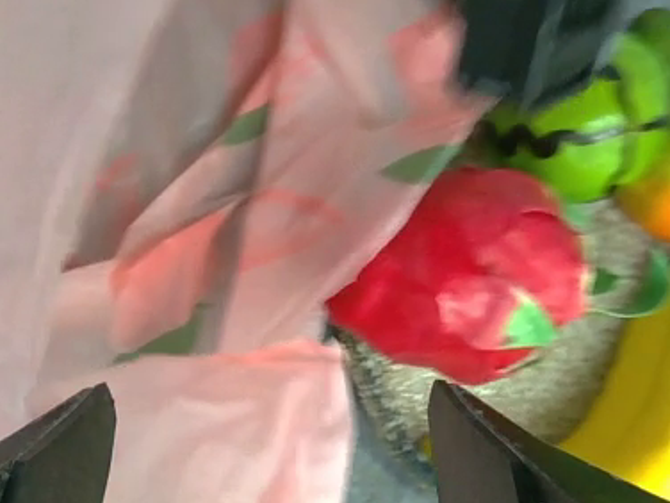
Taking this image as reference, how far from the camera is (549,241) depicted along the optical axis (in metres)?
0.29

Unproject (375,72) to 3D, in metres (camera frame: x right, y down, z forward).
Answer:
(0.015, -0.070, 0.284)

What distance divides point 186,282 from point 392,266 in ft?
0.29

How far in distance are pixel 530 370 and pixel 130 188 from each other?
0.24 m

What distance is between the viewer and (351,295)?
0.928 ft

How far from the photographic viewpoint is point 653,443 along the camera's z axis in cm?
35.5

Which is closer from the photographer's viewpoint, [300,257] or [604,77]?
[300,257]

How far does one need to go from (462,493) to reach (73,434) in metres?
0.07

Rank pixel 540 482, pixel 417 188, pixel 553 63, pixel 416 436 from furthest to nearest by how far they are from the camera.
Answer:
pixel 416 436
pixel 417 188
pixel 553 63
pixel 540 482

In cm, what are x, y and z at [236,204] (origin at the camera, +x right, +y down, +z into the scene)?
(-4.5, -2.1, 31.7)

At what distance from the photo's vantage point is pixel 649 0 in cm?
43.0

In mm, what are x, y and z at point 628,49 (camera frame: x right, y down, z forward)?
(125, -86, 317)

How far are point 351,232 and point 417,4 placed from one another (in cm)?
8.5

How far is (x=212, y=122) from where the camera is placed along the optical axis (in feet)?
1.05

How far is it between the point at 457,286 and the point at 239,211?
0.343 ft

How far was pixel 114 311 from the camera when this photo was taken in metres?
0.28

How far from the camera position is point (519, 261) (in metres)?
0.28

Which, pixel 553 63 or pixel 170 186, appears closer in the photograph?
pixel 553 63

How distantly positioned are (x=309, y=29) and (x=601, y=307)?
23.7 cm

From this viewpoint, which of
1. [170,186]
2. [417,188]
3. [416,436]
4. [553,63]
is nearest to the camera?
[553,63]

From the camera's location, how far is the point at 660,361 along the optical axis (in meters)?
0.39

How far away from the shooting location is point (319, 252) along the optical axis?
271mm

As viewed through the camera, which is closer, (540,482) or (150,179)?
(540,482)
